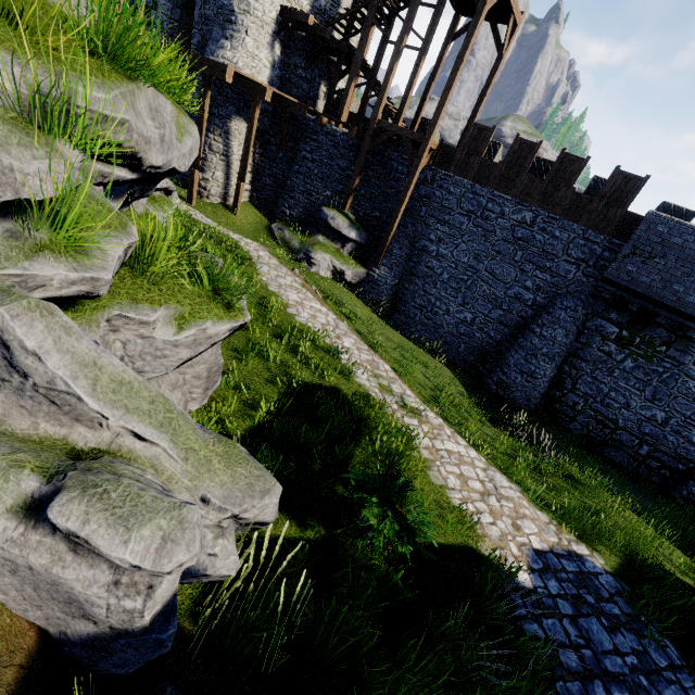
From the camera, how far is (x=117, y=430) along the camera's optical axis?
2459mm

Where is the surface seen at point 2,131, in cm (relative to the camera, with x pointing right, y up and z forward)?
(-241, 150, 243)

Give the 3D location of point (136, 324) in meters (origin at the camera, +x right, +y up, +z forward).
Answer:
(-2.38, 0.26, 3.92)

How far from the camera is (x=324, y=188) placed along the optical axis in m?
18.5

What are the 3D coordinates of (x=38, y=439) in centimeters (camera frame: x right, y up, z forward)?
(-208, -62, 234)

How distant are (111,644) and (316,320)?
8771 mm

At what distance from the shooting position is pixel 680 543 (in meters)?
9.02

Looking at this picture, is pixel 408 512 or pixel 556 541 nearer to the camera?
pixel 408 512

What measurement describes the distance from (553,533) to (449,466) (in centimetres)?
223

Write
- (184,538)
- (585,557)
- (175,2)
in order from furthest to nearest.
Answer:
(175,2), (585,557), (184,538)

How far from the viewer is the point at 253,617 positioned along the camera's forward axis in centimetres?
336

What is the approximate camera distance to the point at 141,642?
2248 millimetres

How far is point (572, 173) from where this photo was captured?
13648 millimetres

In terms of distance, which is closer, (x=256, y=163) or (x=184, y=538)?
(x=184, y=538)

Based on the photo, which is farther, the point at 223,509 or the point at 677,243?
the point at 677,243

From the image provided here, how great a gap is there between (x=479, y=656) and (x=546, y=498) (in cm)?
447

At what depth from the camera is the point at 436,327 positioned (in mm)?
18234

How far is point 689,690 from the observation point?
195 inches

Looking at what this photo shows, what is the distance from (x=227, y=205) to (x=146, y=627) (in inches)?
783

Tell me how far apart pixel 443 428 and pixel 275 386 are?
13.5 feet

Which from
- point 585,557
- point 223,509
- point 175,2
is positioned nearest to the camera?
point 223,509

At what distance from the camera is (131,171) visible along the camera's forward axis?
4535mm

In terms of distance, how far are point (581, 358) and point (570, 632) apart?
12598 mm
